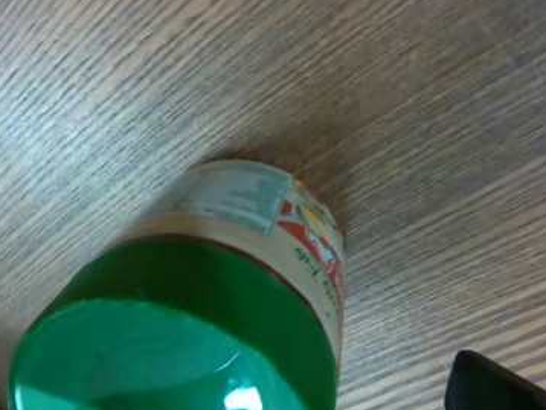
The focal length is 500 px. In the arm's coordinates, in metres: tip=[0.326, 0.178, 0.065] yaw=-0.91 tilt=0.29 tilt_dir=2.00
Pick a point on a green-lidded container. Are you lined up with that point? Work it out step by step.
Green-lidded container: pixel (174, 369)
Going straight down, the gripper lands at: (207, 374)
Gap right in the picture ~ -0.003 m
Gap up in the picture ~ 0.007 m
Picture right, in the arm's axes = (cos(yaw), sin(yaw)) = (cos(-0.91), sin(-0.91)) = (0.614, -0.790)
Picture up, in the arm's axes = (-sin(yaw), cos(yaw)) = (0.790, 0.614)
Move = gap right * picture right + gap up * picture up = -0.003 * (0.614, -0.790) + 0.007 * (0.790, 0.614) = (0.004, 0.007) m
Goal = tip + move = (0.326, 0.178) + (0.004, 0.007) = (0.330, 0.185) m
Distance to move = sqrt(0.004**2 + 0.007**2) = 0.008 m
Lined up (within 0.02 m)? 0.008 < 0.02, so yes
